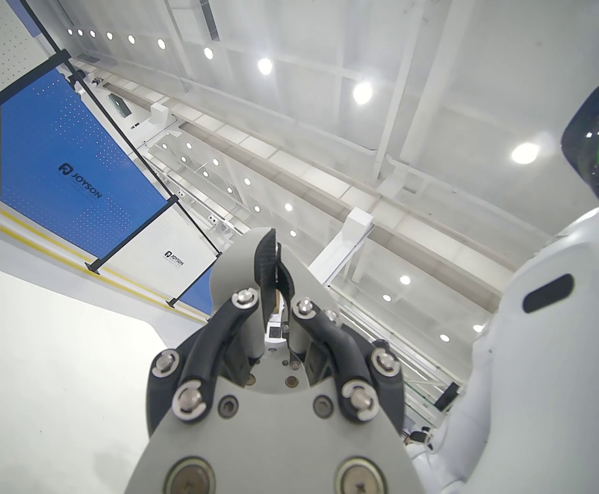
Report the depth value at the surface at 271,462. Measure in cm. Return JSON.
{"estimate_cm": 5}
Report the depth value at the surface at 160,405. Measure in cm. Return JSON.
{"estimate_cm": 7}
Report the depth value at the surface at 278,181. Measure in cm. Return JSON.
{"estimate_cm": 591}
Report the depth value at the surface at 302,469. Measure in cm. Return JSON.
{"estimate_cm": 5}
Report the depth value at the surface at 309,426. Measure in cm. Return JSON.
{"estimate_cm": 6}
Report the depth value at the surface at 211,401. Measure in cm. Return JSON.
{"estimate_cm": 7}
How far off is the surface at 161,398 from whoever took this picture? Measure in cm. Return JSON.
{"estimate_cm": 7}
